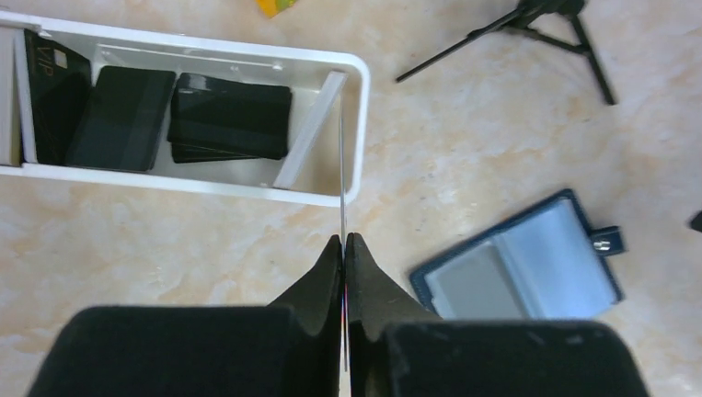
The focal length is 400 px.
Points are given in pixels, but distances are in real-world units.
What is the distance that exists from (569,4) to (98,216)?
36.7 centimetres

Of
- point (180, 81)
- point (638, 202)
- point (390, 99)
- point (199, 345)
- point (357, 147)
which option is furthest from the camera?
point (638, 202)

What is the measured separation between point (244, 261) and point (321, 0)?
216mm

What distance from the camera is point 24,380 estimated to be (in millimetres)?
289

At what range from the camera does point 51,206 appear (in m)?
0.291

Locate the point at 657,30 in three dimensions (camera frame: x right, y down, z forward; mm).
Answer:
(269, -147, 344)

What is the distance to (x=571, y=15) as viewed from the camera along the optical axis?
0.893ft

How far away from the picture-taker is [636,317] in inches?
13.41

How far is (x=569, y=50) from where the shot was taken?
309 millimetres

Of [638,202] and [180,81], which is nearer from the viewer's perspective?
[180,81]

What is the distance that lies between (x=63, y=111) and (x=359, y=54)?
21.3 cm

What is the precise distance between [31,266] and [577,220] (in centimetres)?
42.3

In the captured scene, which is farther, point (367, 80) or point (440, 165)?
point (440, 165)

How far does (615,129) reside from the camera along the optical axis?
339mm

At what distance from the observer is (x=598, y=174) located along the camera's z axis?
1.108ft

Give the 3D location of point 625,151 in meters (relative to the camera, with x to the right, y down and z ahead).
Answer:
(0.236, -0.041, 0.340)

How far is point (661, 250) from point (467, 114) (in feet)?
0.682

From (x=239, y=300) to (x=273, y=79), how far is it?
0.170 meters

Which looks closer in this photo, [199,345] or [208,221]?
[199,345]

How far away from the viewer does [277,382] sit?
3.2 cm

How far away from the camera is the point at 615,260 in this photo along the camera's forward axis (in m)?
0.339

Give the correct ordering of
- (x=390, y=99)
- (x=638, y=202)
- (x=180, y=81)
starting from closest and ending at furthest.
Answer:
(x=180, y=81)
(x=390, y=99)
(x=638, y=202)

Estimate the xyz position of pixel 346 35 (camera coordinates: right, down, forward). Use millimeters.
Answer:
(-4, -131, 316)
